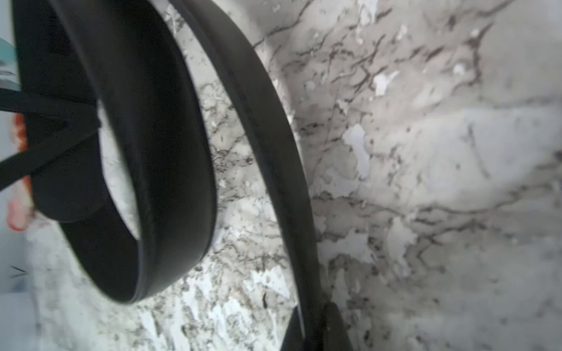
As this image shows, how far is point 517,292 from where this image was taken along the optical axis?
6.0 centimetres

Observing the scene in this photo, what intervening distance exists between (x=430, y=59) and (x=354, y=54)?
0.03 metres

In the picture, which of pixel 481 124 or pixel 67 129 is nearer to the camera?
pixel 481 124

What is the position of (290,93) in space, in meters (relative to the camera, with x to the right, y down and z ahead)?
(0.004, -0.032, 0.108)

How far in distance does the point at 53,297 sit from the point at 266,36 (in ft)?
1.48

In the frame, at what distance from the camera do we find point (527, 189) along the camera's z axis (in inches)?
2.30

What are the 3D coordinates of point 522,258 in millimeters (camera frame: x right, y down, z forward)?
(63, 20, 59)

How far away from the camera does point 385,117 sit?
8.2 centimetres

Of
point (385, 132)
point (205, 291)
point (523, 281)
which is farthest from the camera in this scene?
point (205, 291)

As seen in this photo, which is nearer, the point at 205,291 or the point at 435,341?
the point at 435,341

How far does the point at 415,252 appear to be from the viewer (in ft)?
0.25

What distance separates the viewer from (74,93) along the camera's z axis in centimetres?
16.2

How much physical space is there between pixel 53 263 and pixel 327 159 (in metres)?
0.44

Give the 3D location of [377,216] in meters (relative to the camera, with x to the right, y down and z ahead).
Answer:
(0.033, 0.013, 0.085)

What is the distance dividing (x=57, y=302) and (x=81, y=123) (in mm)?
332

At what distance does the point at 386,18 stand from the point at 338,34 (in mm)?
18

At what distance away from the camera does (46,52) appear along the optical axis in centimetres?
15.6

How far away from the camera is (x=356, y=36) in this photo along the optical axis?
0.09 meters

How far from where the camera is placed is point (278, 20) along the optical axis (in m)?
0.11

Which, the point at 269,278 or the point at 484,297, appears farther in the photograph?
the point at 269,278

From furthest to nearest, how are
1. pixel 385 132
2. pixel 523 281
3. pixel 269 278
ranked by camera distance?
pixel 269 278
pixel 385 132
pixel 523 281

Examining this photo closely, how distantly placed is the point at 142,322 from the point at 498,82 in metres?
0.25

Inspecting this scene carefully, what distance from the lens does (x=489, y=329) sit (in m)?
0.06
